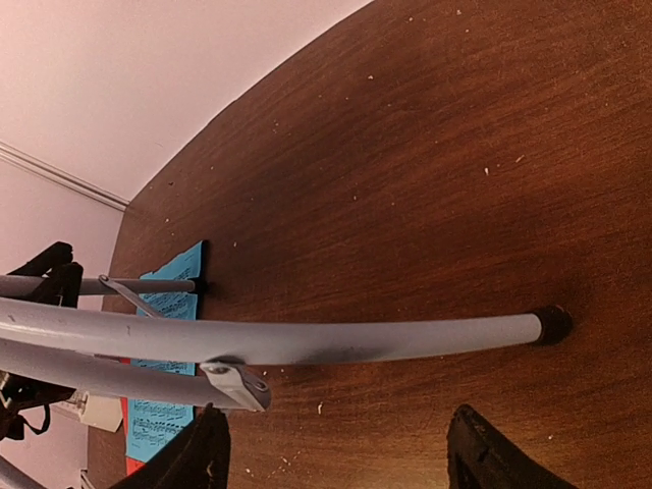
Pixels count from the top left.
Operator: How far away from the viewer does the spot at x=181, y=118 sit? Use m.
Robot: That's 0.599 meters.
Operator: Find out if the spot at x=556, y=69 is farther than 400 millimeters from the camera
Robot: no
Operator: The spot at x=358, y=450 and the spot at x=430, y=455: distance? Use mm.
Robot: Best guess: 51 millimeters.
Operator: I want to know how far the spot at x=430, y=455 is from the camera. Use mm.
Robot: Around 165 millimeters.
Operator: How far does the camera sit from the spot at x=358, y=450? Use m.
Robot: Roughly 0.194 meters.
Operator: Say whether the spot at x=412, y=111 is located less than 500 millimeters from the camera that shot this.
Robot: yes
